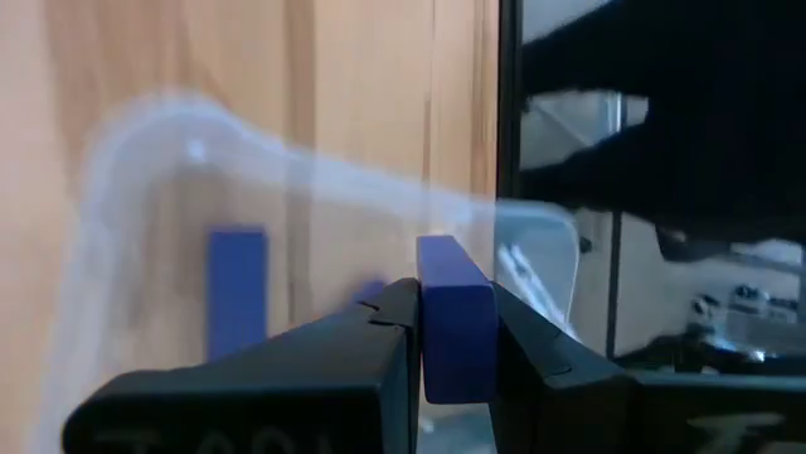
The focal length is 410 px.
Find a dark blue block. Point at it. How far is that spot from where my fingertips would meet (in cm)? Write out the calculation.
Where the fingertips would meet: pixel (444, 302), depth: about 11.0 cm
Dark blue block: pixel (460, 310), depth: about 7.6 cm
Ahead = object depth - fingertip depth = 7.6 - 11.0 = -3.4 cm
Right of the fingertips: about 0.0 cm
Down from the fingertips: about -0.4 cm
Distance = sqrt(ahead^2 + right^2 + down^2) = sqrt((-3.4)^2 + 0.0^2 + (-0.4)^2) = 3.4 cm
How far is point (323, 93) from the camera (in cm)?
21.3
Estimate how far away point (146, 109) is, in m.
0.172
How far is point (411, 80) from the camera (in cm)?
24.0
